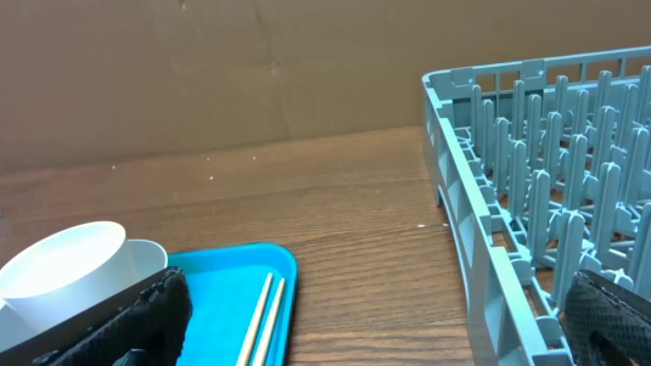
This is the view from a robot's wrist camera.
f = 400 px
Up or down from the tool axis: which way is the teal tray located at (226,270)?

It's down.

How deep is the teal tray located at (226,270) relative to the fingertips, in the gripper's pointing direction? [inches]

Something like 8.7 in.

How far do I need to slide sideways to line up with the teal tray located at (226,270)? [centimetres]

Maybe 14.5 cm left.

